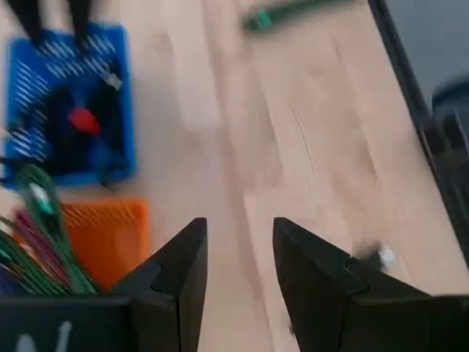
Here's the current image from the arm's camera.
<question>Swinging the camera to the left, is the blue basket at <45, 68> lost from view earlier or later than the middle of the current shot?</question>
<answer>Later.</answer>
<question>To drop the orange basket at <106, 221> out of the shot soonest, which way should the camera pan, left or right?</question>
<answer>Right.</answer>
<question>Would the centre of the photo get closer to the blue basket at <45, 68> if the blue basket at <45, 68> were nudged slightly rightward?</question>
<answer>Yes.</answer>
